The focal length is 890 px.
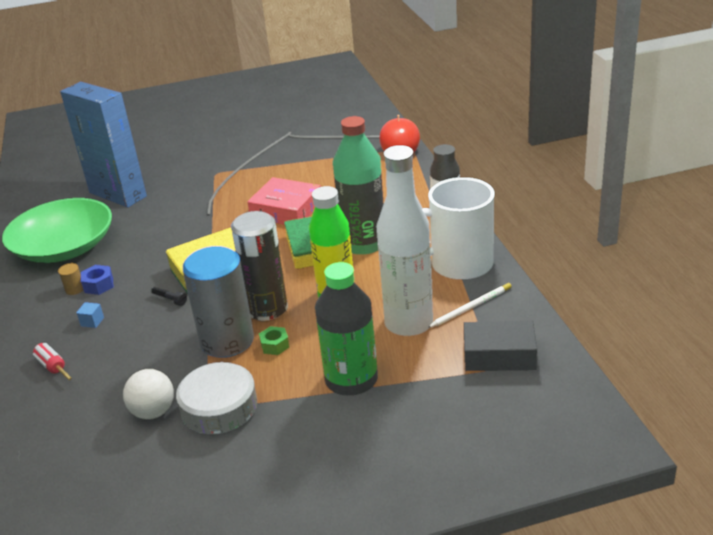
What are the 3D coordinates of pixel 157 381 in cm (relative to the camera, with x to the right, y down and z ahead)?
(-21.6, 12.3, 97.0)

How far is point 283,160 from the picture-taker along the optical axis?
4.839 feet

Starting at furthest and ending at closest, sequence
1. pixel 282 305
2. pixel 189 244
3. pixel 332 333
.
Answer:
pixel 189 244 > pixel 282 305 > pixel 332 333

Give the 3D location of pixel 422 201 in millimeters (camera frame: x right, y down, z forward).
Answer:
(99, -99, 1331)

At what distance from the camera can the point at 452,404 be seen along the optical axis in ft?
3.19

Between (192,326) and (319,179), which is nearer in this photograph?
(192,326)

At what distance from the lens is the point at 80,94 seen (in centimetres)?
131.8

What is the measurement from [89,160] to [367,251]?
0.48 metres

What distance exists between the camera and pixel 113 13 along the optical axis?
16.289 ft

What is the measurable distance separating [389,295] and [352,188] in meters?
0.18

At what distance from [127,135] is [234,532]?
27.81 inches

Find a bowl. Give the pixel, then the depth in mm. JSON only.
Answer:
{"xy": [58, 230], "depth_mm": 1340}

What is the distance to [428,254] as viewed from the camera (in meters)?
1.03

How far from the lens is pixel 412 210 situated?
0.99 m

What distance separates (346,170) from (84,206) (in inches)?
17.46

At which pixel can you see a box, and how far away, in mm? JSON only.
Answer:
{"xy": [499, 346], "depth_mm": 997}

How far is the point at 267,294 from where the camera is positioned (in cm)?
109.4

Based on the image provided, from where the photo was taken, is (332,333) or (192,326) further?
(192,326)

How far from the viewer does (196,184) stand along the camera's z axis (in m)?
1.43
